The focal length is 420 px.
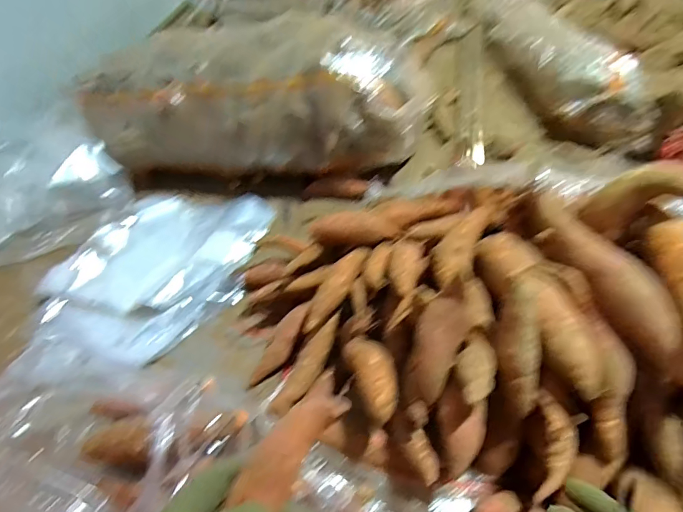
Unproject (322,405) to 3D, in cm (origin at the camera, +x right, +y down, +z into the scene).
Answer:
(-1.5, 11.8, 33.0)

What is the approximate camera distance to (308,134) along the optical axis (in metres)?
0.739

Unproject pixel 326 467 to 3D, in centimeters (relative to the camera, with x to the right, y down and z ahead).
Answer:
(-1.7, 24.0, 47.5)

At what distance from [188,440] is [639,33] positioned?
4.268 ft

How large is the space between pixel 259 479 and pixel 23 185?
72.8 cm

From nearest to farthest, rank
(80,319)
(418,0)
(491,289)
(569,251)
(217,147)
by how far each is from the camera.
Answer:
(569,251)
(491,289)
(80,319)
(217,147)
(418,0)

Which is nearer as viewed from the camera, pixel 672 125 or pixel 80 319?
pixel 80 319

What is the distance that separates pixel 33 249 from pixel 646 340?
90.3 cm

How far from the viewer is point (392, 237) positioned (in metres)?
0.624

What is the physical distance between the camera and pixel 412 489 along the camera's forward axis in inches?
18.37

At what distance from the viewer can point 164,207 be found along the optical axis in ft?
2.611

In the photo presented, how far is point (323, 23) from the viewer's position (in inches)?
30.99

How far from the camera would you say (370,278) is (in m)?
0.541

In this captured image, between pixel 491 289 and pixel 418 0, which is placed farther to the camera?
pixel 418 0

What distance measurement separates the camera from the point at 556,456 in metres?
0.412

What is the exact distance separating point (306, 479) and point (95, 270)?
490mm

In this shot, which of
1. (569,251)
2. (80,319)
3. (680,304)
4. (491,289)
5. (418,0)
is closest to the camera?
(680,304)

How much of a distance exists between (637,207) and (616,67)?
0.483m

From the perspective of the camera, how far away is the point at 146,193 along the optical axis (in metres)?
0.820

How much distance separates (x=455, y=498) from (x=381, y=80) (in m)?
0.599

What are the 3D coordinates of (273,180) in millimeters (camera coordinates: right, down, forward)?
(-144, -159, 878)

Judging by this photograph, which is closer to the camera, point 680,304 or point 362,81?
point 680,304

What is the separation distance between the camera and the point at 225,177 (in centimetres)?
83.8
